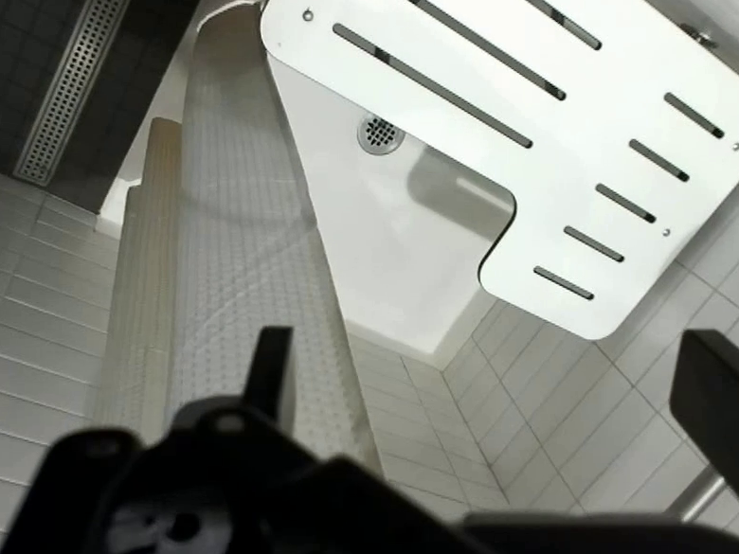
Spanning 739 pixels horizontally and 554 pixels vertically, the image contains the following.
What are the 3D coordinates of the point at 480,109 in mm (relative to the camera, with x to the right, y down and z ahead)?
(174, -263, 1091)

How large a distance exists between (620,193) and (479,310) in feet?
2.349

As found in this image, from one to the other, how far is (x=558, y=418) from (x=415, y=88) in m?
0.803

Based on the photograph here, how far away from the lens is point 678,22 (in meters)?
1.199

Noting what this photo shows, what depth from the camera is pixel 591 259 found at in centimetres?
128.4

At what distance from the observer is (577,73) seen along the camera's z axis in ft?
3.608

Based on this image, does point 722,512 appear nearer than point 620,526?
No

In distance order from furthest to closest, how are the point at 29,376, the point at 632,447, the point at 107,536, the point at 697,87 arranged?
the point at 632,447, the point at 697,87, the point at 29,376, the point at 107,536

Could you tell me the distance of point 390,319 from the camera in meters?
1.937

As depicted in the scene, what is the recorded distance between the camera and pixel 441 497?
1370mm

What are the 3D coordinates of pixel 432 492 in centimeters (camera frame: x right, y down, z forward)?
(12.3, 42.3, 136.2)

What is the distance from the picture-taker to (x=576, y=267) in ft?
4.217

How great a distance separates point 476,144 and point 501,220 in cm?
77.1

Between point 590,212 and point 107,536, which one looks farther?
point 590,212

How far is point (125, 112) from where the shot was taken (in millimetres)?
1461

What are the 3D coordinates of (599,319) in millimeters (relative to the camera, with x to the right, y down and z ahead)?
(449, 83, 1365)

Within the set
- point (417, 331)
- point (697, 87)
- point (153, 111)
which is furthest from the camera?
point (417, 331)

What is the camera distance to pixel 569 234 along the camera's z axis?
4.101 feet

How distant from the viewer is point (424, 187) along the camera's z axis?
177.8cm

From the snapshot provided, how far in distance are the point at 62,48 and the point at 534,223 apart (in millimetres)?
982

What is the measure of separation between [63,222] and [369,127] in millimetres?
719

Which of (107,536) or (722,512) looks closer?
(107,536)

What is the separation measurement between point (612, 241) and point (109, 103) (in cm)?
104.5
